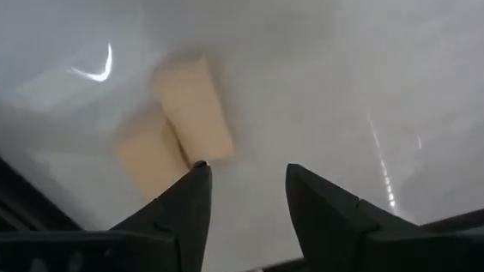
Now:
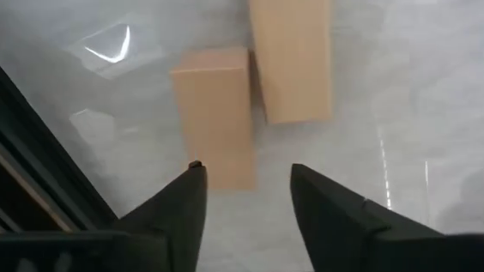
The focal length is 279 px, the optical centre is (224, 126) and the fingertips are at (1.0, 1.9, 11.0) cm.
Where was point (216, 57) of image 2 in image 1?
[141, 124]
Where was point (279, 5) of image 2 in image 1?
[177, 85]
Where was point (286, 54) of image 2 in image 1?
[190, 116]
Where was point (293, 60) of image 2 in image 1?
[197, 119]
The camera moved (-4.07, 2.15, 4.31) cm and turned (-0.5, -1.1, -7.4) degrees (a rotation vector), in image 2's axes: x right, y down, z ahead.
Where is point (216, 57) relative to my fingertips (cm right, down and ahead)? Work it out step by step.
Same point in image 1: (141, 124)
Lens distortion: small
With the camera's turn undone = (141, 124) rotated by (0.5, 1.1, 7.4) degrees = (148, 111)
Shift in x = 148 - 216 = -68 px
Pixels from centre = 148 - 224 = -76 px
Depth = (focal length * move right - pixels from centre * move ahead) / shift = (279 * (-4.07) - (-76) * 4.31) / (-68) = (-1135.53 - (-327.56)) / (-68) = -807.97 / (-68) = 11.9 cm
Right of the camera = (x - centre x) * depth / focal length = (216 - 224) * 11.9 / 279 = -0.3 cm
Down from the camera = (y - centre y) * depth / focal length = (57 - 126) * 11.9 / 279 = -2.9 cm
Offset = (right, down, depth) - fingertips = (-0.3, -2.9, 11.9) - (1.0, 1.9, 11.0) = (-1.3, -4.8, 0.9) cm
Would closing now pinch that exact spot? no
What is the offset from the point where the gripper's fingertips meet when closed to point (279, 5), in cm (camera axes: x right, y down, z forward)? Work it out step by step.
Same point in image 1: (177, 85)
Lens distortion: small
With the camera's turn undone = (177, 85) rotated by (0.5, 1.1, 7.4) degrees = (188, 77)
Shift in x = 188 - 279 = -91 px
Pixels from centre = 188 - 224 = -36 px
Depth = (focal length * move right - pixels from centre * move ahead) / shift = (279 * (-4.07) - (-36) * 4.31) / (-91) = (-1135.53 - (-155.16)) / (-91) = -980.37 / (-91) = 10.8 cm
Right of the camera = (x - centre x) * depth / focal length = (279 - 224) * 10.8 / 279 = 2.1 cm
Down from the camera = (y - centre y) * depth / focal length = (5 - 126) * 10.8 / 279 = -4.7 cm
Offset = (right, down, depth) - fingertips = (2.1, -4.7, 10.8) - (1.0, 1.9, 11.0) = (1.1, -6.6, -0.2) cm
Would closing now pinch that exact spot? no
